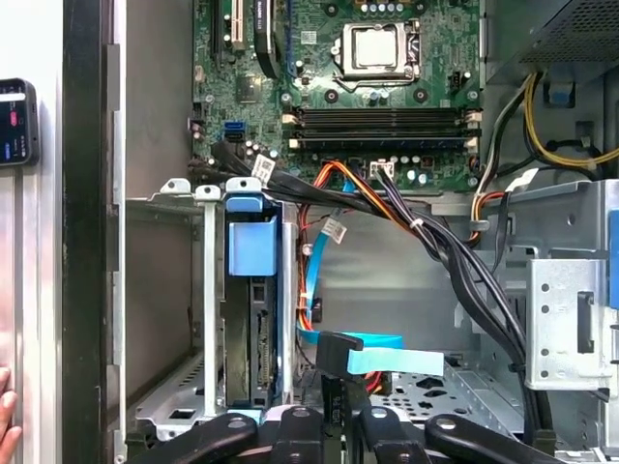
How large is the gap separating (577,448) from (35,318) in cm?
43.2

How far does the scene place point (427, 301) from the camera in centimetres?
34.1

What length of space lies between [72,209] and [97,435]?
0.11m

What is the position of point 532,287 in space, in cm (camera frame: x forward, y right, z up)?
(17.7, 10.4, -2.4)

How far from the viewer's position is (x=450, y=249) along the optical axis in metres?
0.25

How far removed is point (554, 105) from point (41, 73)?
46.9 centimetres

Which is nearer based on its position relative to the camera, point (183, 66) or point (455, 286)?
point (455, 286)

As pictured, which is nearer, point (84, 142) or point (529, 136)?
point (84, 142)

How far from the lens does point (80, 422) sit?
0.575ft

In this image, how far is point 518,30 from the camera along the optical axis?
0.897 ft

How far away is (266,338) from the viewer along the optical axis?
0.20m

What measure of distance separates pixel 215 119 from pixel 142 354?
0.20 meters

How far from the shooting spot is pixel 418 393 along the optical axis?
0.27 metres

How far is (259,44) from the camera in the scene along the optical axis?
26.3 cm

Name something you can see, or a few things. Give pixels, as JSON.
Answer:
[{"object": "light-blue flat cable", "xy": [397, 362]}]

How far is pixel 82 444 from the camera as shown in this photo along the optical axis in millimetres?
176

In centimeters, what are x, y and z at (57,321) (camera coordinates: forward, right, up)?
(35.9, -23.9, -8.1)

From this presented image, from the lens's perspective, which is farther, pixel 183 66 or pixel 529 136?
pixel 183 66
